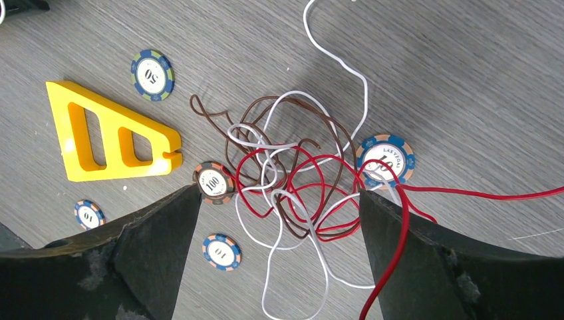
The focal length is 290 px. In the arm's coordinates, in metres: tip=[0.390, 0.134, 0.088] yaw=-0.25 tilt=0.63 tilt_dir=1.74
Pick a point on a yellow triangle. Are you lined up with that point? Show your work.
Yellow triangle: at (71, 98)
Where the gripper would land, going straight down: (306, 155)
Error right in the picture ≈ -0.205 m
Error up in the picture ≈ 0.036 m
Picture right, in the arm's axes = (cos(yaw), sin(yaw)) = (cos(-0.25), sin(-0.25)) = (0.969, -0.247)
Picture up, in the arm's axes = (-sin(yaw), cos(yaw)) = (0.247, 0.969)
Move = error right × picture right + error up × picture up = -0.205 × (0.969, -0.247) + 0.036 × (0.247, 0.969) = (-0.190, 0.086) m
Target = tip + move = (0.390, 0.134) + (-0.190, 0.086) = (0.200, 0.220) m
Length of the move = √((-0.190)² + 0.086²) = 0.209 m
Lined up (within 0.02 m)? 0.209 ≥ 0.02, so no
